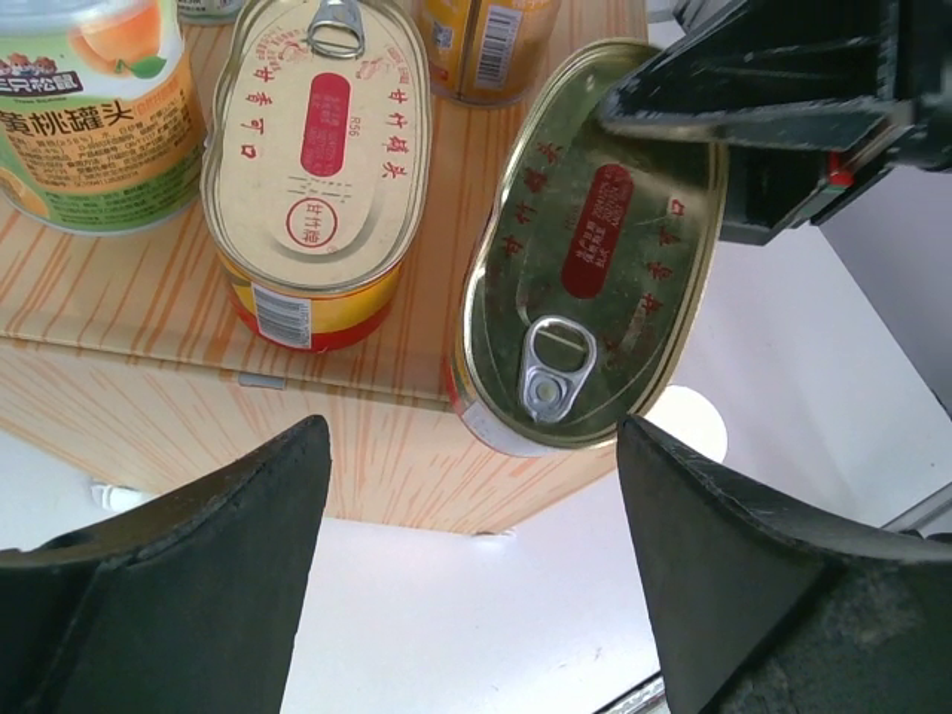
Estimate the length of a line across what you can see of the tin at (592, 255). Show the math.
Physical span ~ 7.0 cm
Edges: (490, 219), (702, 294)
Apparent span = sqrt((702 - 490)**2 + (294 - 219)**2) = 225 px
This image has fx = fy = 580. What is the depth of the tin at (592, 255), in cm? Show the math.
Depth = focal length * physical span / apparent span = 580 * 7.0 / 225 = 18.0 cm
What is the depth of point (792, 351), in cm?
65.5
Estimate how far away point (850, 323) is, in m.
0.693
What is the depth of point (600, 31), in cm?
31.0
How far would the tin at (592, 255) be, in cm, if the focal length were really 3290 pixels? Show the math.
Depth = focal length * physical span / apparent span = 3290 * 7.0 / 225 = 102.4 cm
